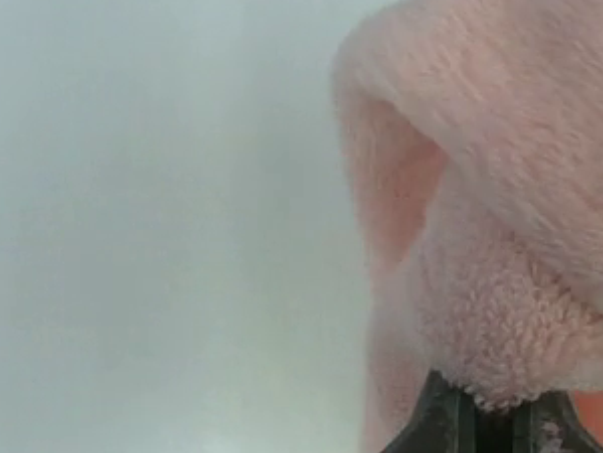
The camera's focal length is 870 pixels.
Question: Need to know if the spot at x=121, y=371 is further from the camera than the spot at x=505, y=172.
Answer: yep

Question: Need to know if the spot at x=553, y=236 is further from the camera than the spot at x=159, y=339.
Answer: nope

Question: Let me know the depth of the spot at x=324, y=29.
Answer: roughly 351mm

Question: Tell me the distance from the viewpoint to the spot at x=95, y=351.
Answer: roughly 335mm

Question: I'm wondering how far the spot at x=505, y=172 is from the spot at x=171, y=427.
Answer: roughly 235mm

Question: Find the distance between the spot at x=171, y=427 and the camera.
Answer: roughly 326mm

